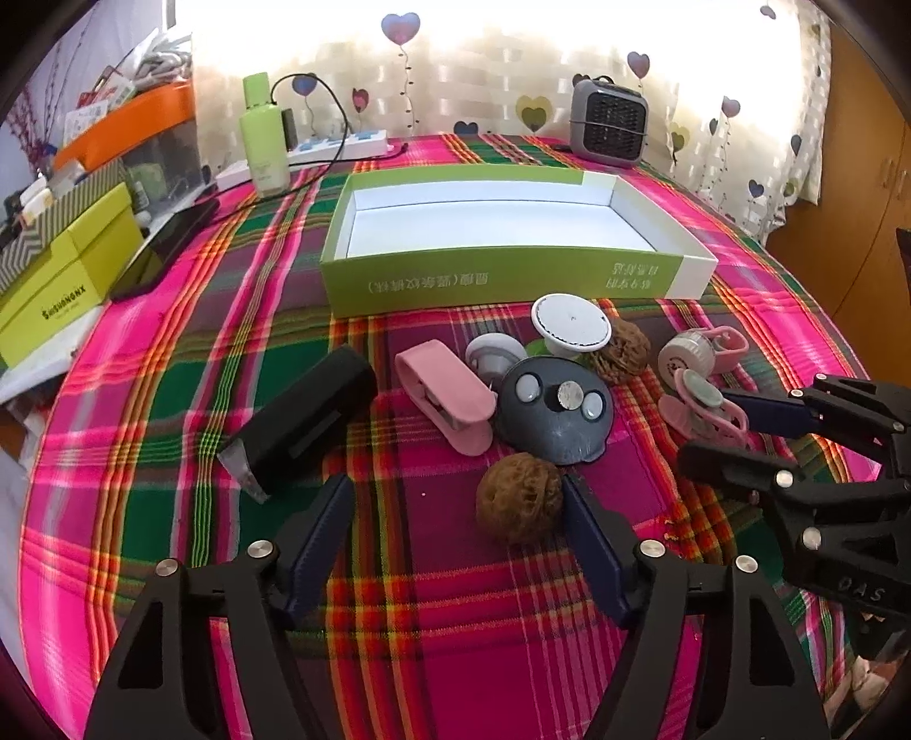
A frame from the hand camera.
If the two were slid sideways, each keeping its distance from the camera, until they overlapped in the picture, which of the white power strip at [365, 145] or the light green bottle at [261, 124] would be partly hidden?
Answer:
the white power strip
If the light green bottle at [261, 124] and the pink clip at [438, 381] exchange spots in this image, where does the light green bottle at [261, 124] sit relative to the pink clip at [438, 381], right or left?
Answer:
right
